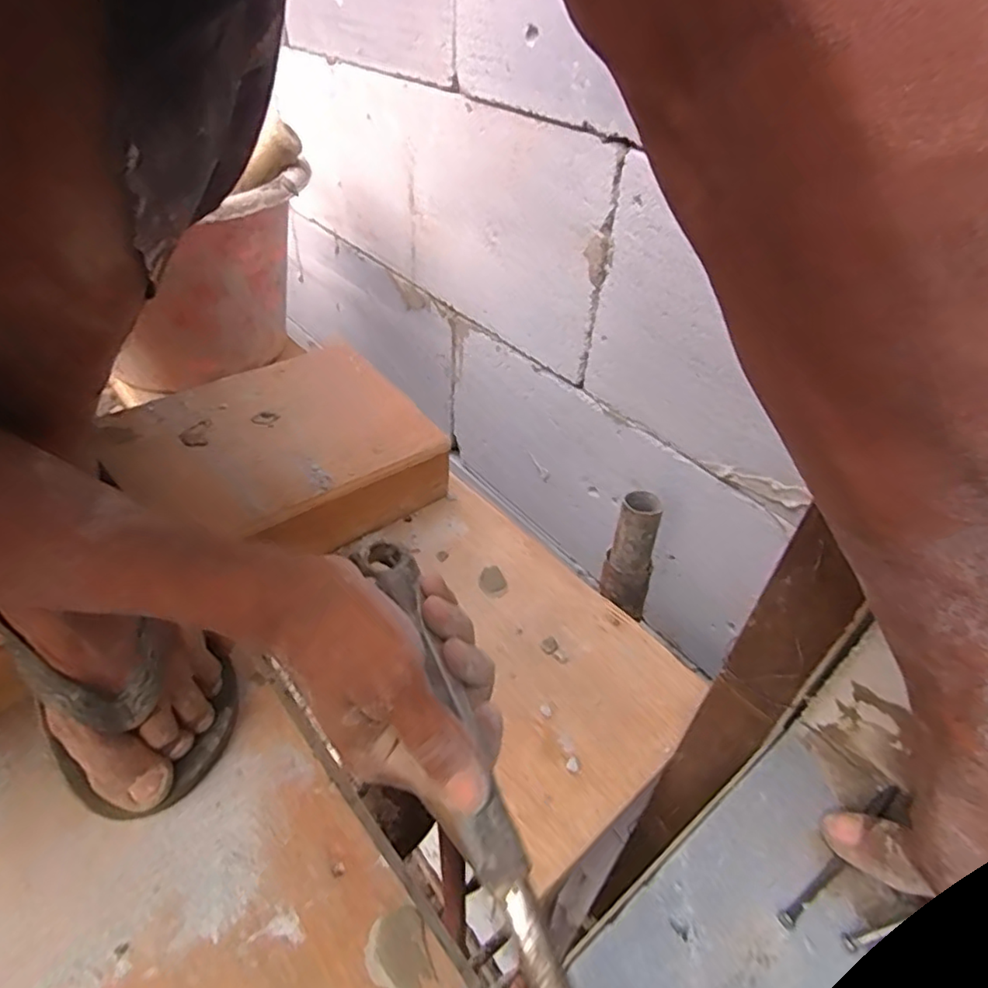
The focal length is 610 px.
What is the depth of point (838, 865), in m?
0.270
